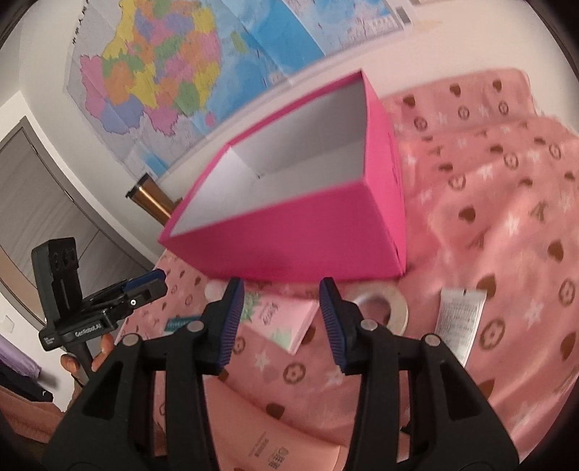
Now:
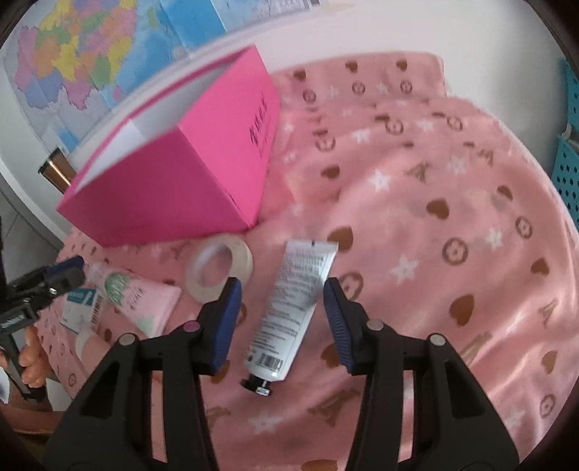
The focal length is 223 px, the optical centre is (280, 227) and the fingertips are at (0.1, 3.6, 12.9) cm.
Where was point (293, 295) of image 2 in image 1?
[455, 345]
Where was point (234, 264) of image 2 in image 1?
[392, 314]
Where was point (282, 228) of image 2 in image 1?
[436, 276]
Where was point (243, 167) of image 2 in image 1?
[396, 212]
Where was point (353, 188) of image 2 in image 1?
[494, 233]
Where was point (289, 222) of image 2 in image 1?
[441, 270]
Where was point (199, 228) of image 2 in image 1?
[344, 273]
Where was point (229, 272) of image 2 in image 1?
[388, 322]
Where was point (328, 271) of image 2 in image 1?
[479, 320]
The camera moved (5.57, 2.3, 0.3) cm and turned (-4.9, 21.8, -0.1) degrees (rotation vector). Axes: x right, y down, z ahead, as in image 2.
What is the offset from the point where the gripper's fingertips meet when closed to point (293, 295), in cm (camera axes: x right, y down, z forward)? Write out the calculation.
Same point in image 1: (455, 345)
Lens distortion: too large to triangulate
Depth ≈ 12.2 cm
Right of the camera = (x − centre x) × depth ÷ focal length = (293 − 280) × 12.2 ÷ 223 = 0.7 cm
Down from the camera = (y − centre y) × depth ÷ focal length = (295 − 227) × 12.2 ÷ 223 = 3.7 cm
From the fingertips = (right, down, depth) − fingertips = (0.7, 3.7, 12.2) − (0.1, 3.6, 12.9) = (0.6, 0.1, -0.7) cm
Between the fingers? yes
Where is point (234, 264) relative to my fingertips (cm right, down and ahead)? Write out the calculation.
Same point in image 1: (392, 314)
Lens distortion: too large to triangulate
Depth ≈ 15.6 cm
Right of the camera = (x − centre x) × depth ÷ focal length = (234 − 280) × 15.6 ÷ 223 = -3.2 cm
Down from the camera = (y − centre y) × depth ÷ focal length = (264 − 227) × 15.6 ÷ 223 = 2.6 cm
From the fingertips = (right, down, depth) − fingertips = (-3.2, 2.6, 15.6) − (0.1, 3.6, 12.9) = (-3.3, -1.0, 2.7) cm
Between the fingers? no
